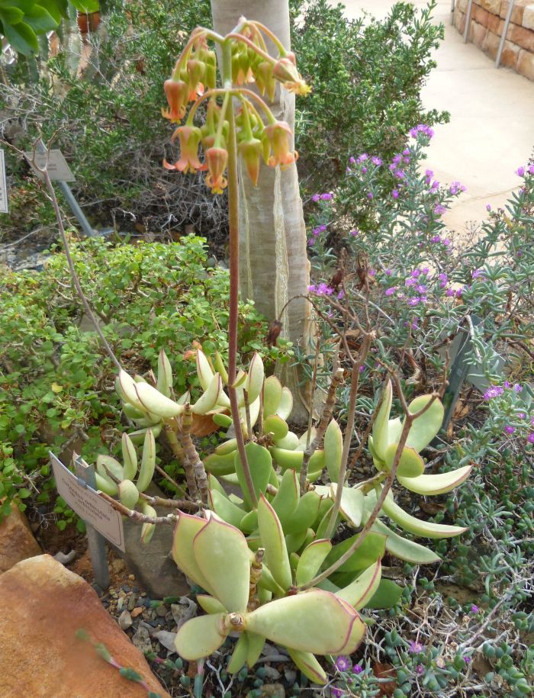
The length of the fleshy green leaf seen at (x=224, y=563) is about 10.4cm.
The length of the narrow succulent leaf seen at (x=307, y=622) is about 11.4cm.
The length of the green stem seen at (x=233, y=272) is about 41.3cm.
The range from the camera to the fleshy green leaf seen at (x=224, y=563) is 86.5cm.
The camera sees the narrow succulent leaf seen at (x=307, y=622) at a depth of 83.4cm.
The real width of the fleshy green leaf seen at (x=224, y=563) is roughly 5.4cm.
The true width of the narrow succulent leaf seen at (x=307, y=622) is 6.1cm.
